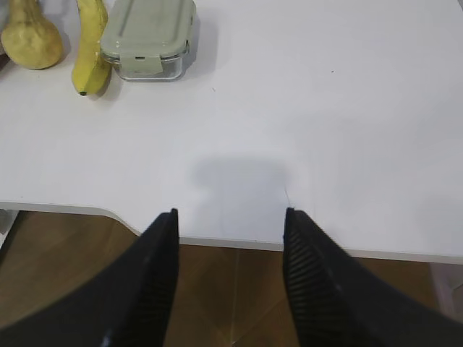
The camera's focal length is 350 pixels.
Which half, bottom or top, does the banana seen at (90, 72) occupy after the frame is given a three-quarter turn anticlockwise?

Top

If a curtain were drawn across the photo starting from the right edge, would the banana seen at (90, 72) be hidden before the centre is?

No

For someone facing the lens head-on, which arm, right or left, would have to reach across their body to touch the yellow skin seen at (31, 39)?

Left

